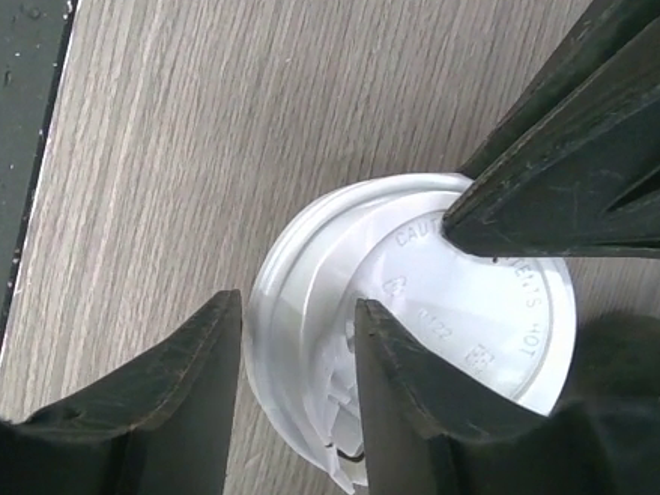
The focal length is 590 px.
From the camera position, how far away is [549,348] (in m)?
0.159

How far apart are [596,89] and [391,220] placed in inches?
2.10

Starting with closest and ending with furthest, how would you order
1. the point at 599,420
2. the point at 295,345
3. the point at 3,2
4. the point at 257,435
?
the point at 599,420, the point at 295,345, the point at 3,2, the point at 257,435

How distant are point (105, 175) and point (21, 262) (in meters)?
0.049

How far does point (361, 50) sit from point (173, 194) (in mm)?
96

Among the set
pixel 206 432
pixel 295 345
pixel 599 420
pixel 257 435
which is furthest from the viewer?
pixel 257 435

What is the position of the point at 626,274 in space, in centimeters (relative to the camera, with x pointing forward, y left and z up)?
(27.2, -13.5, -1.2)

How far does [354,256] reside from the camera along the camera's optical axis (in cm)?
14.5

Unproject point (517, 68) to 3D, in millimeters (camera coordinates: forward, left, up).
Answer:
(250, -79, 75)

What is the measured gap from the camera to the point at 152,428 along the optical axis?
6.9 centimetres

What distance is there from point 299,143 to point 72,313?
116mm

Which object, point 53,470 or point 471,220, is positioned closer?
point 53,470

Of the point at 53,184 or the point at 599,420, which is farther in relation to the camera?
the point at 53,184

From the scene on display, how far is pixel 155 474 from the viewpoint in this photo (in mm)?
71

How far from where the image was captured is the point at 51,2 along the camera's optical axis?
0.712ft

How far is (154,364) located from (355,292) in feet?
0.203

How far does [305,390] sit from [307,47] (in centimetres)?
14.7

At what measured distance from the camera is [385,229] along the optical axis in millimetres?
146

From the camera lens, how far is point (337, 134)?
242 millimetres

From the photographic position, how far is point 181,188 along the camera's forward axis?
0.774 ft

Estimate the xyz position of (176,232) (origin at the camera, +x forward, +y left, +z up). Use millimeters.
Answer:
(238, 63, 6)

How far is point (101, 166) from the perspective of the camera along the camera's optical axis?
9.04 inches

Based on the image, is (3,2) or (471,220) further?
(3,2)
